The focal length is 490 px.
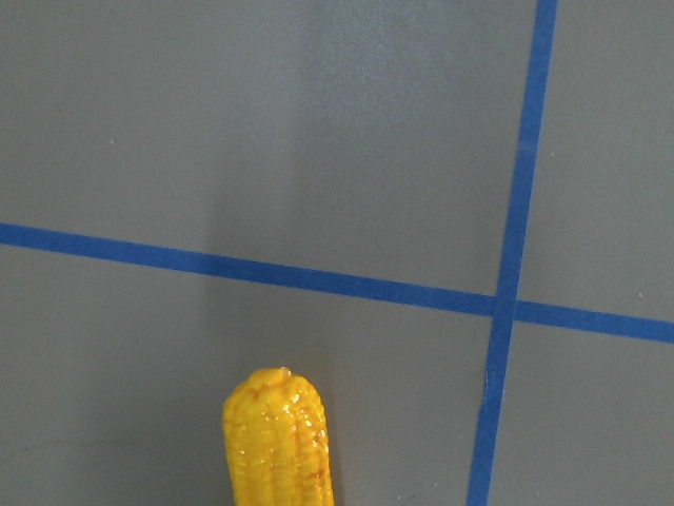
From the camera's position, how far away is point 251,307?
0.234m

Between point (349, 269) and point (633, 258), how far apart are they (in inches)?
5.45

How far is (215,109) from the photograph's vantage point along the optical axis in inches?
9.31

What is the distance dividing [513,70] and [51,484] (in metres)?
0.300

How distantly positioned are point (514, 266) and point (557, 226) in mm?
29

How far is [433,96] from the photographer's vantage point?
0.237 metres

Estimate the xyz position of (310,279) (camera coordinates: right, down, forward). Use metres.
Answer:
(-0.013, 0.014, 0.234)

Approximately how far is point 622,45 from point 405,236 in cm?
14.3

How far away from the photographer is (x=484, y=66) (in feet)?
0.781

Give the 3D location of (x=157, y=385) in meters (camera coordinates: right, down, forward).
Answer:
(-0.086, 0.064, 0.232)

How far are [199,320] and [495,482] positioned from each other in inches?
6.36

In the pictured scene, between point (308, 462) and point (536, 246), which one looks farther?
point (536, 246)

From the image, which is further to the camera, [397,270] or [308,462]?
[397,270]

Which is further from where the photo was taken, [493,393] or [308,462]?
[493,393]

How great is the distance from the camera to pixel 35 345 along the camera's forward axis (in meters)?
0.232

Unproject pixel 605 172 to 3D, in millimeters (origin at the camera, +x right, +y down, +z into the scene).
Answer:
(131, -39, 237)

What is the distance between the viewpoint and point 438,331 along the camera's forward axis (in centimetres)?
23.4

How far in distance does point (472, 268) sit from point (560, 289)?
4.4 centimetres

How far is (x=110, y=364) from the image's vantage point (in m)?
0.232

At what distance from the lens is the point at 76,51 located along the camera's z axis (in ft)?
0.776

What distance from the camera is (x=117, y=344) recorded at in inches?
9.16
